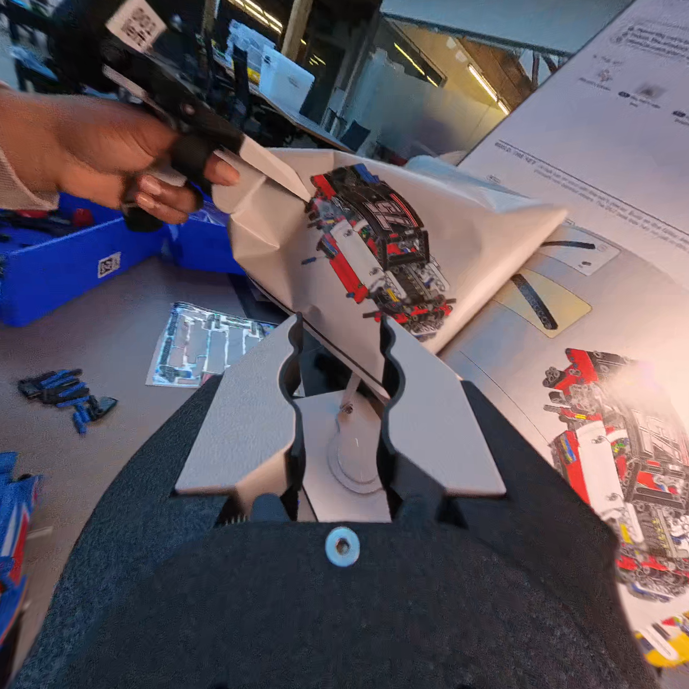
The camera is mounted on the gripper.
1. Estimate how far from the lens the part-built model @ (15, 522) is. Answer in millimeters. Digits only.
190
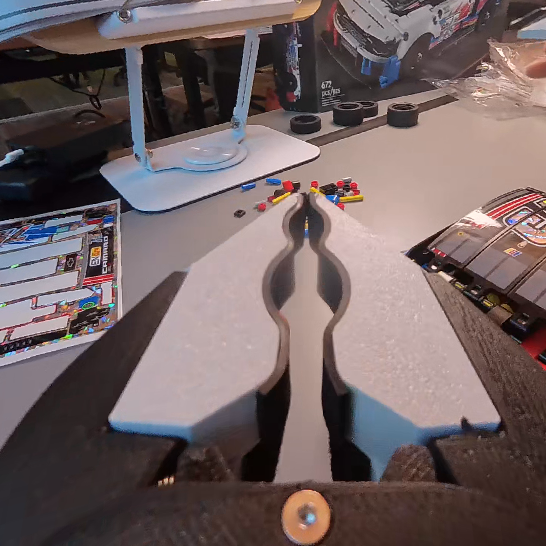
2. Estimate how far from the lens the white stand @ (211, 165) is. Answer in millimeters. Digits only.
462
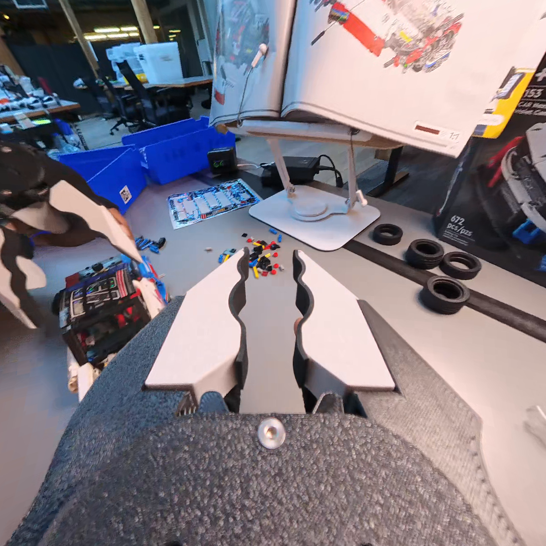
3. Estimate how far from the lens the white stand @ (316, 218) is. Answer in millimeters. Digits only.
426
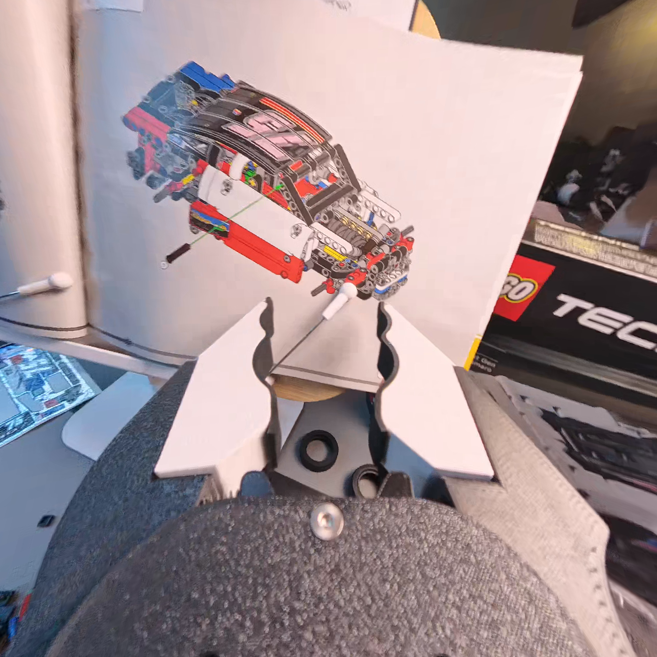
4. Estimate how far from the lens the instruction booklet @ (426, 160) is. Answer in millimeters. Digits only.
145
